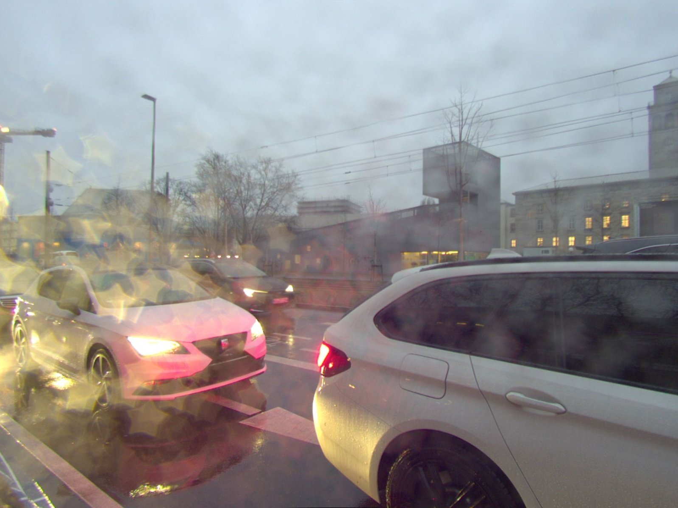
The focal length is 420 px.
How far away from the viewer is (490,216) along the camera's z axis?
155 ft

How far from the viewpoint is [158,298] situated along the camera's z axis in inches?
238

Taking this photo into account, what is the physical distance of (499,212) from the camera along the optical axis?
48.9 metres

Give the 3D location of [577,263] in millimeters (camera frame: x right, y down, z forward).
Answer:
(1025, 42, 1813)

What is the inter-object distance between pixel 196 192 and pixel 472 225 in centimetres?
4072

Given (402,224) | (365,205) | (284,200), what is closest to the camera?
(365,205)

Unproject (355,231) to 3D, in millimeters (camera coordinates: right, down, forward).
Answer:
(2037, -2717, 51790)

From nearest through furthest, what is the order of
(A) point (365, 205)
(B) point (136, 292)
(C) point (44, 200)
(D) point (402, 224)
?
(B) point (136, 292), (A) point (365, 205), (C) point (44, 200), (D) point (402, 224)

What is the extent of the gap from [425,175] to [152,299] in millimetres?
41905

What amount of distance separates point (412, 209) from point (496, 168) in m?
11.4

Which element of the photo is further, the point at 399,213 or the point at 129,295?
the point at 399,213

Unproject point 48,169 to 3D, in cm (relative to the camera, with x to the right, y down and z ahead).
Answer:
(-2317, -653, 3376)

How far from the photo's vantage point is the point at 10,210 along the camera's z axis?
36.0 m

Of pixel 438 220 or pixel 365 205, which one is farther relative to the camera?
pixel 438 220

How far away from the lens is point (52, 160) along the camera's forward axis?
34017 mm

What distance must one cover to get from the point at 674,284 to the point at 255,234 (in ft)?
259

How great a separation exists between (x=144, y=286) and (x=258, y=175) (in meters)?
73.8

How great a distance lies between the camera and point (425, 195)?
45.2 meters

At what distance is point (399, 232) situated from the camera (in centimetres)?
4736

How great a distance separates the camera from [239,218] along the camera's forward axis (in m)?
67.2

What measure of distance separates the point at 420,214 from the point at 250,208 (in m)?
37.3

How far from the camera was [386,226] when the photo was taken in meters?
48.6

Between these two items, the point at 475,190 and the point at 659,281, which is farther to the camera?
the point at 475,190
